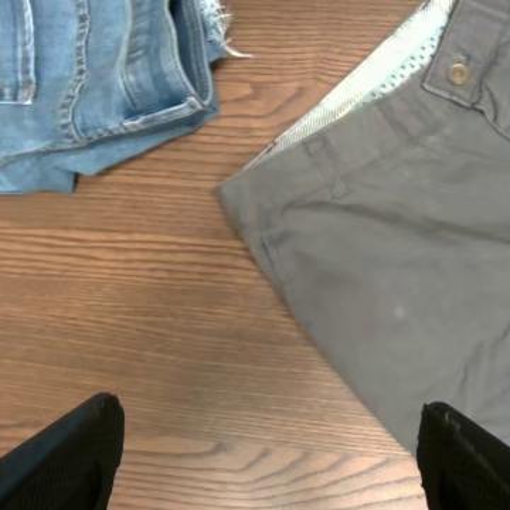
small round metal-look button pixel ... <462, 71>
